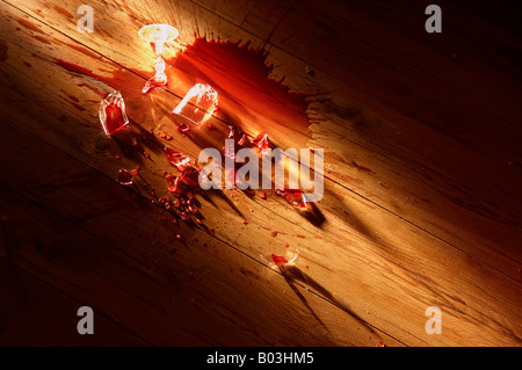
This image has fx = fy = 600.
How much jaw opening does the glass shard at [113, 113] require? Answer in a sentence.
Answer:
To fit around the glass shard at [113, 113], the fingers should spread 42mm.
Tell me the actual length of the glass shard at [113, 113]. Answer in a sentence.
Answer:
Along its longest axis, the glass shard at [113, 113] measures 68mm.
